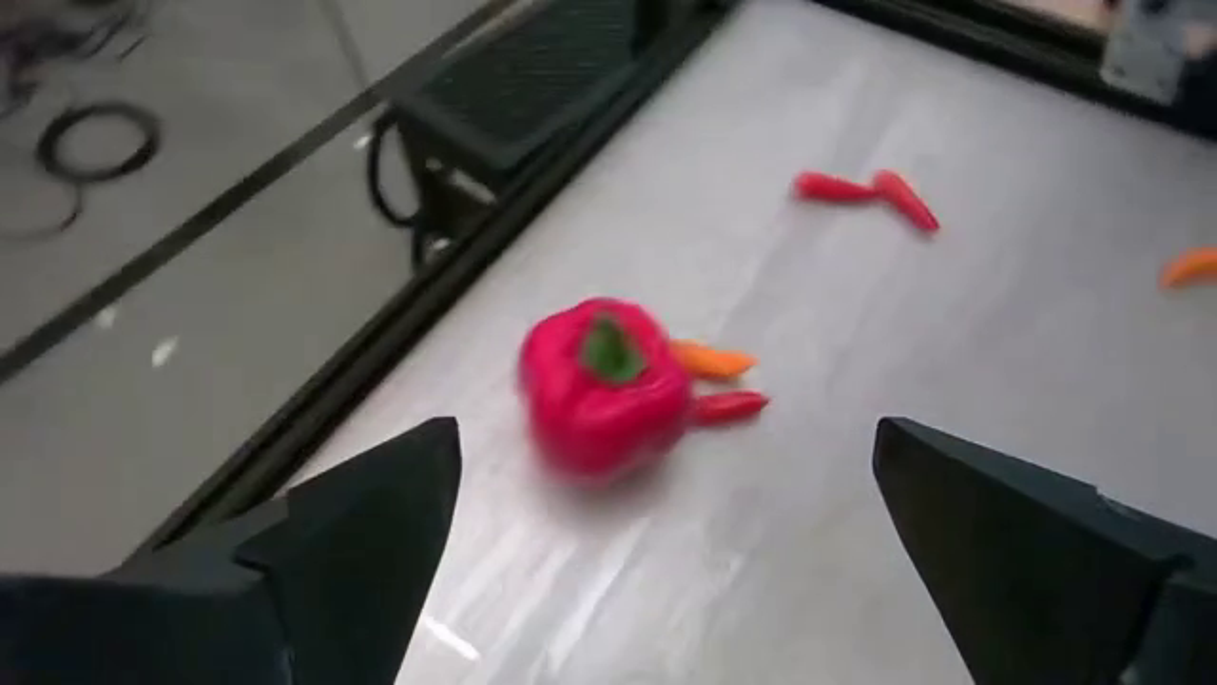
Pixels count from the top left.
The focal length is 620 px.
i need the depth for the red chili seen at [888, 183]
I need it in millimetres.
Answer: Roughly 406 millimeters
Is the red pepper seen at [605, 383]'s width under 37 millimeters? Answer yes or no.
Answer: No
What's the depth of the red pepper seen at [605, 383] in this frame (millimetres)?
Answer: Roughly 243 millimeters
